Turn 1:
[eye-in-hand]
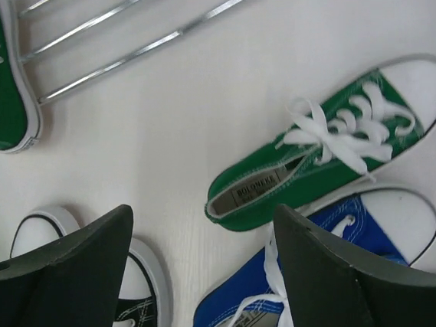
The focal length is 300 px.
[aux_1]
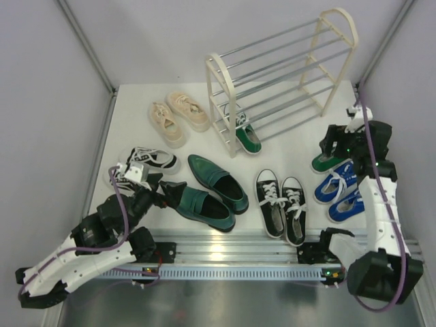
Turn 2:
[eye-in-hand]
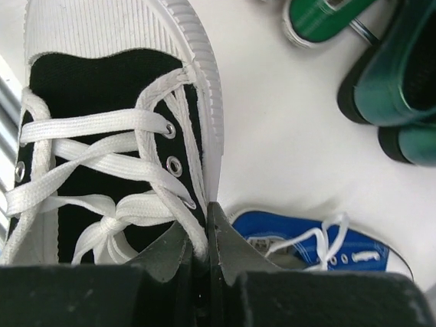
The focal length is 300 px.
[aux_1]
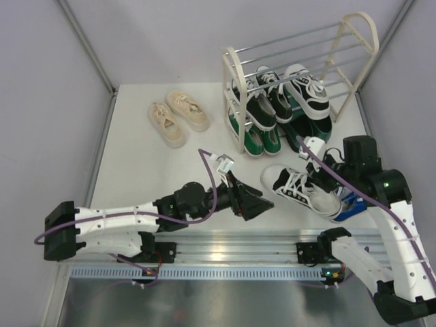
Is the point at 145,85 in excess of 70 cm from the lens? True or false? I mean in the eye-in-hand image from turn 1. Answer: false
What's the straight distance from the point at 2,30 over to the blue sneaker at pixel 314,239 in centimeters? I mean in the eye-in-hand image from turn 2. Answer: I'd say 40.9 cm.
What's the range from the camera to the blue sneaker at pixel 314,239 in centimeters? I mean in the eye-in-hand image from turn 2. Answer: Roughly 32.5 cm from the viewpoint.
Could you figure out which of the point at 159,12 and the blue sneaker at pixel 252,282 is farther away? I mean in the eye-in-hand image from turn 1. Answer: That would be the point at 159,12.
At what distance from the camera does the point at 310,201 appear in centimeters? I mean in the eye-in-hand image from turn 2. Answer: About 38.9 cm.
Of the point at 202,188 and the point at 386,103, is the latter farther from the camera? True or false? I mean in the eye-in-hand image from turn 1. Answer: false
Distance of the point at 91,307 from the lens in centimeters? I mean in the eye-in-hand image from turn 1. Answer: 9.2 cm.
